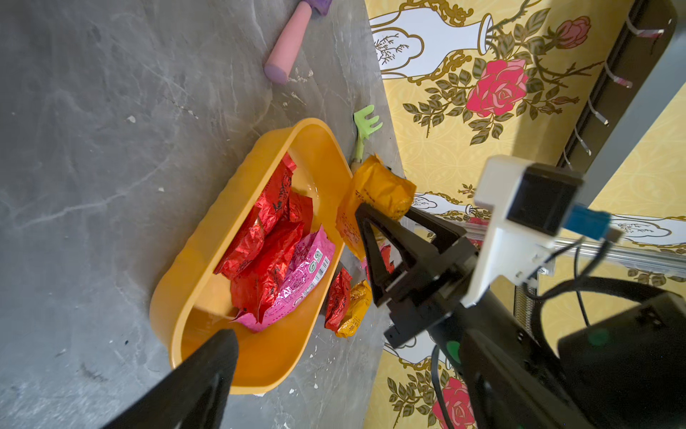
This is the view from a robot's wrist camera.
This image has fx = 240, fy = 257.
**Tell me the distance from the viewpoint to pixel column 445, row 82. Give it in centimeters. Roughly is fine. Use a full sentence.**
Along the camera's viewing axis, pixel column 445, row 82 is 53 centimeters out.

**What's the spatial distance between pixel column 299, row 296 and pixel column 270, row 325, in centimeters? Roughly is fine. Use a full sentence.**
The segment joining pixel column 299, row 296 and pixel column 270, row 325 has a length of 6 centimeters.

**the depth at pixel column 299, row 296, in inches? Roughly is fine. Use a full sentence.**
Pixel column 299, row 296 lies at roughly 11 inches from the camera.

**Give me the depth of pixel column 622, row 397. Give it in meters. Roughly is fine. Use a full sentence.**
The range from the camera to pixel column 622, row 397 is 0.12 meters.

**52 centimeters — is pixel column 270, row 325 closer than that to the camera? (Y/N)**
Y

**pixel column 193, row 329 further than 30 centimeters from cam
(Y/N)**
N

